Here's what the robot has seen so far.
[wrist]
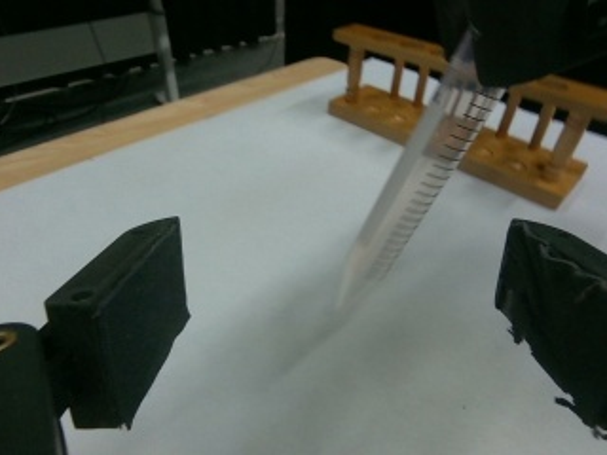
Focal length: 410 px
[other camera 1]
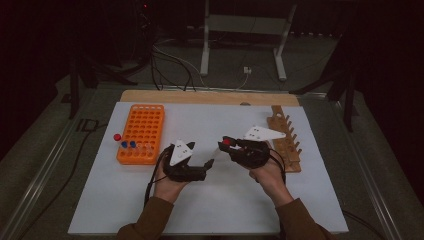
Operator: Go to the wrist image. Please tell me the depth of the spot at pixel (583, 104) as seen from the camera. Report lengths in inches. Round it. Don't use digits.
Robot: Eleven inches
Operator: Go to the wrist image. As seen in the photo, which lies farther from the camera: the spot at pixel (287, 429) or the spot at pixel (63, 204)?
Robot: The spot at pixel (63, 204)
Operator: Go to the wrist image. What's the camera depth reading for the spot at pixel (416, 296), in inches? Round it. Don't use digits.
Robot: Ten inches
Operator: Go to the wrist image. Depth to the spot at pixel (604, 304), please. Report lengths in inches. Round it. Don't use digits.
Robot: Three inches
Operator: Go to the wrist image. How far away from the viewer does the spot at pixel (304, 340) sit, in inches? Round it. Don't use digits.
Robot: Nine inches
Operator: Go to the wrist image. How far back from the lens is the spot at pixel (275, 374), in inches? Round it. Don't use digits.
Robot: Eight inches
